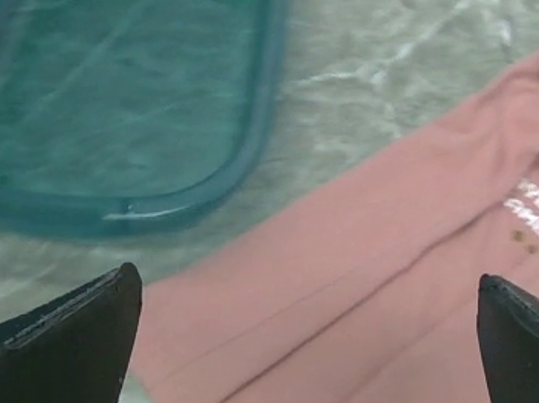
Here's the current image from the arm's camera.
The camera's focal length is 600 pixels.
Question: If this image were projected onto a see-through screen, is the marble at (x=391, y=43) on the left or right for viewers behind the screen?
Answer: left

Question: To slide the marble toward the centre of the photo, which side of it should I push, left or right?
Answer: right

